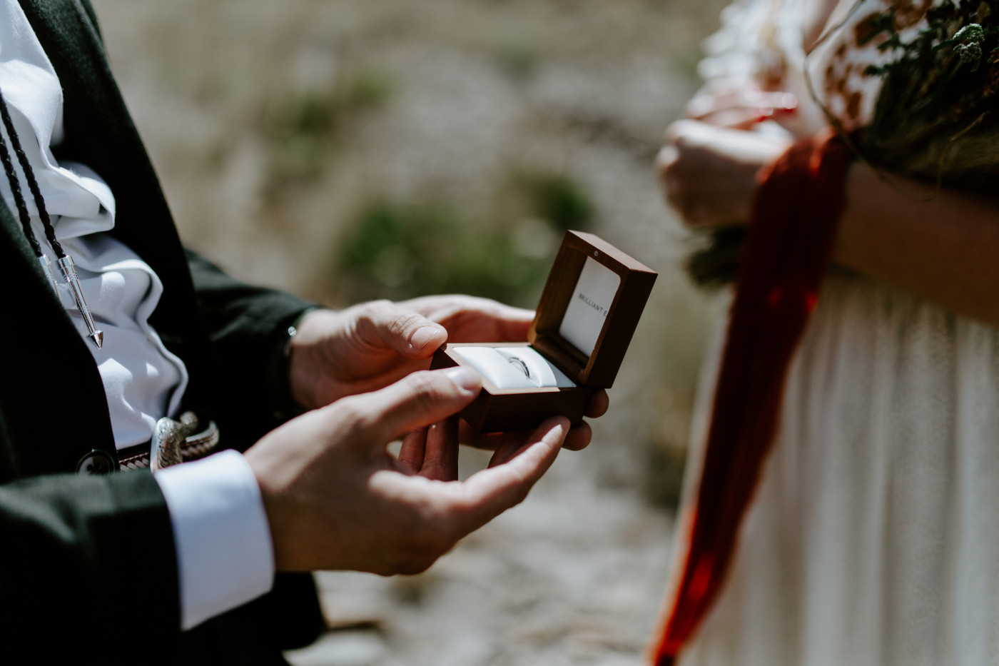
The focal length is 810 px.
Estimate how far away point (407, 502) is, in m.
0.45
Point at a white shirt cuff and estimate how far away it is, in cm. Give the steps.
Pixel: (217, 535)
Edges: (212, 455), (224, 611)
Apparent size = √((224 - 212)² + (611 - 455)²) = 156 px
Actual size ≈ 8.5 cm
Depth = focal length · actual size / apparent size = 810 · 8.5 / 156 = 44.1 cm
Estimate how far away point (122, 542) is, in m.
0.42
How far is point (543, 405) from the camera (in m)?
0.56
